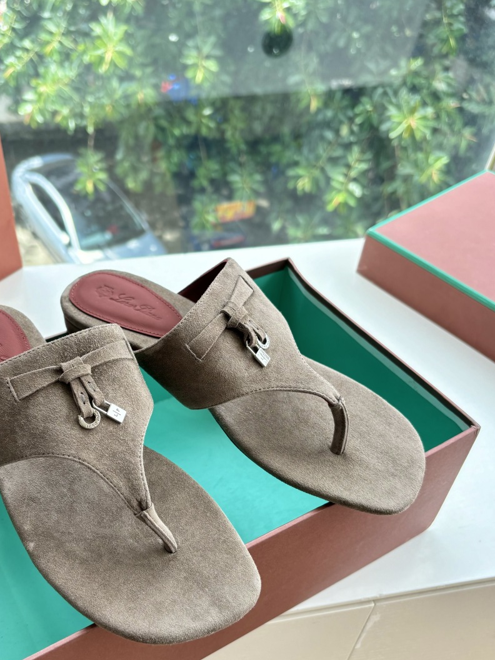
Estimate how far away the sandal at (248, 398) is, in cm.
40.2
